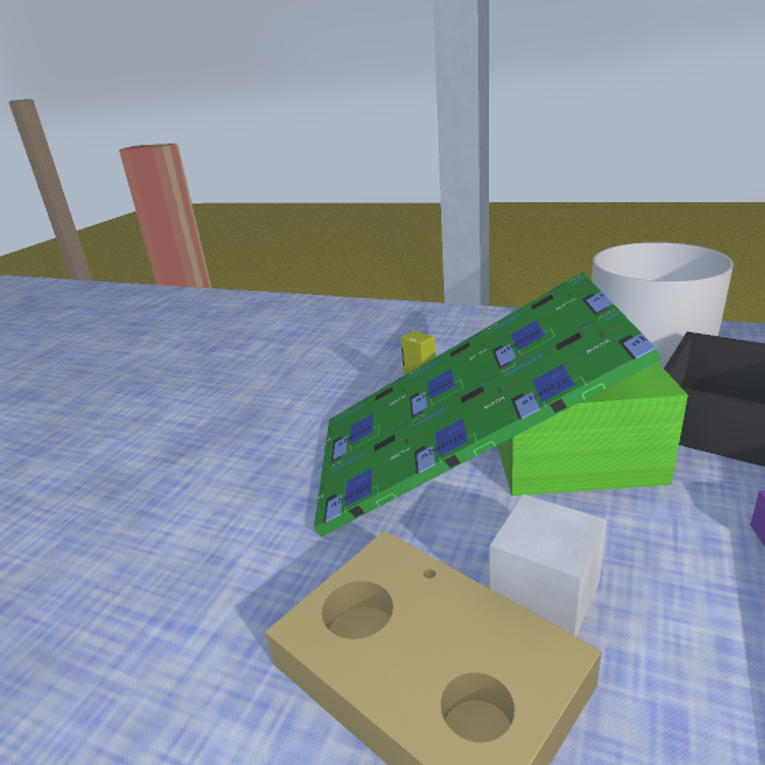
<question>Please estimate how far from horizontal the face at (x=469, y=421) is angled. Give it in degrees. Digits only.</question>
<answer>29</answer>
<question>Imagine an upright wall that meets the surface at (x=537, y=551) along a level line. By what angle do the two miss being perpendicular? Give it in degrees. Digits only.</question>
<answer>0</answer>
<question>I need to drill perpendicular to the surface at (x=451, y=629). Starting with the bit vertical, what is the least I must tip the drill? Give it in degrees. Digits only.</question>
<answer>0</answer>
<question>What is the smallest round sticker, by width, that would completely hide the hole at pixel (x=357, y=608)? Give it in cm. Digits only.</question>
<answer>3.6</answer>
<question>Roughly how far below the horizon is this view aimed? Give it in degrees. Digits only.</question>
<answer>28</answer>
